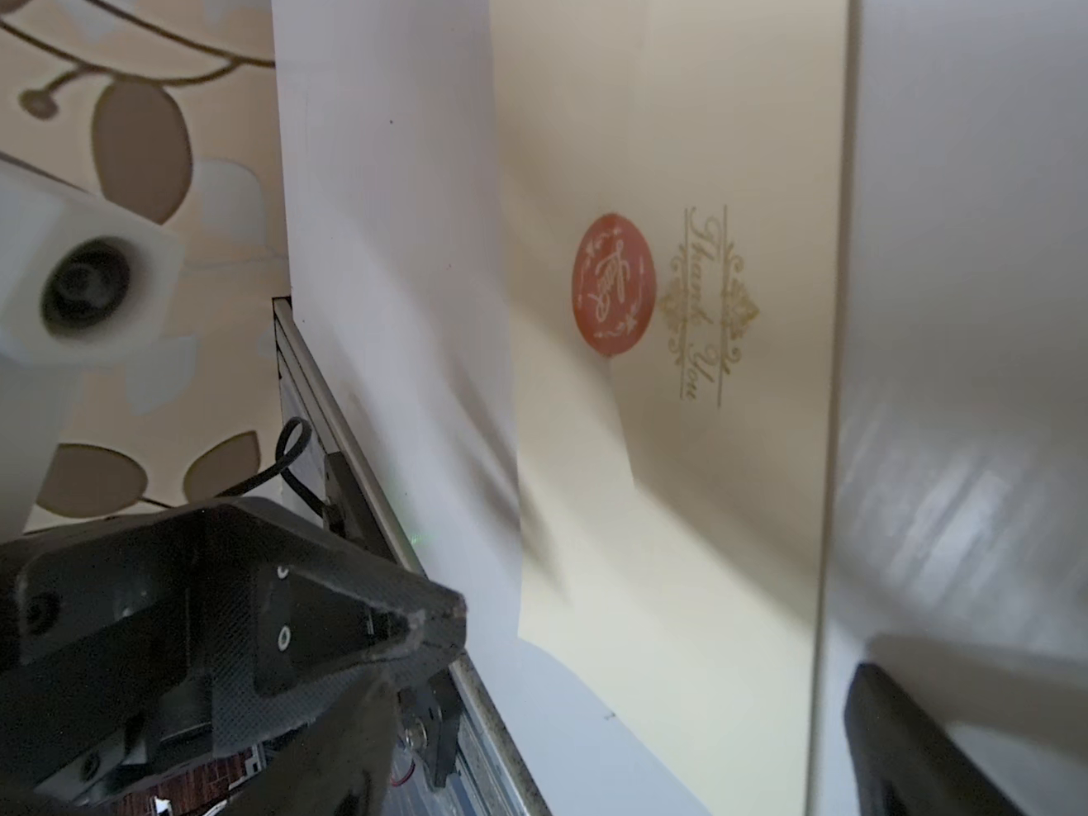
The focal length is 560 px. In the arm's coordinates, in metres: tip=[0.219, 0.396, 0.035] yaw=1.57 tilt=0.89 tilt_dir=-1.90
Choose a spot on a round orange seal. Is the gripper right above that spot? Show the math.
Round orange seal: at (615, 270)
Spot straight below the gripper: (739, 624)
Error right in the image ≈ -0.039 m
Error up in the image ≈ 0.068 m
Image right, in the arm's axes = (cos(yaw), sin(yaw)) = (cos(1.57), sin(1.57)) = (0.001, 1.000)
Image up, in the arm's axes = (-sin(yaw), cos(yaw)) = (-1.000, 0.001)
Move = error right * image right + error up * image up = -0.039 * (0.001, 1.000) + 0.068 * (-1.000, 0.001) = (-0.068, -0.039) m
Goal = tip + move = (0.219, 0.396) + (-0.068, -0.039) = (0.151, 0.357) m
Distance to move = sqrt((-0.068)^2 + (-0.039)^2) = 0.078 m
Lined up (within 0.02 m)? 0.078 >= 0.02, so no
